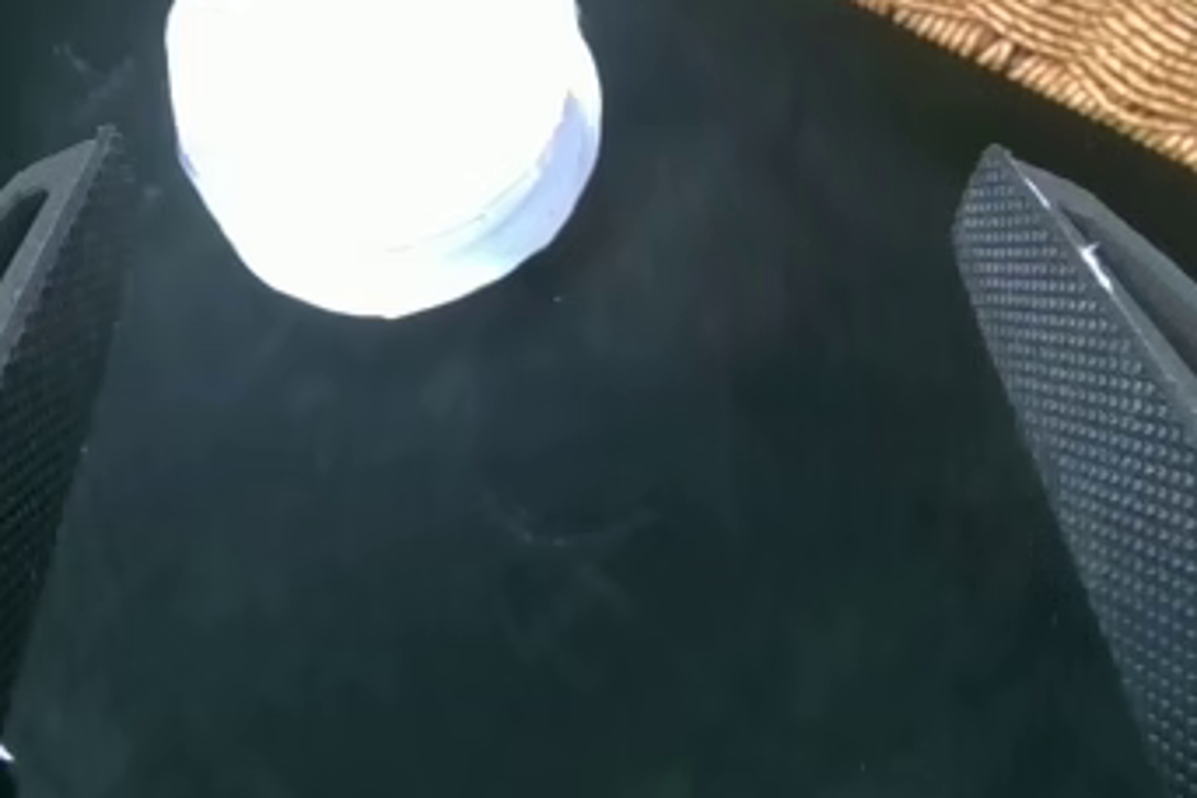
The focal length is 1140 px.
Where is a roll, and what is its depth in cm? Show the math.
Pixel: (386, 96)
Endpoints: (208, 207), (574, 0)
Size in the image = √((574 − 208)² + (207 − 0)²) = 420 px
True size ≈ 9.9 cm
Depth = focal length × true size / size in the image = 1140 × 9.9 / 420 = 26.9 cm
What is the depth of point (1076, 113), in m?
0.26
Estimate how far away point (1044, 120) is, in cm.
26.3
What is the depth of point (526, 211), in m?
0.27
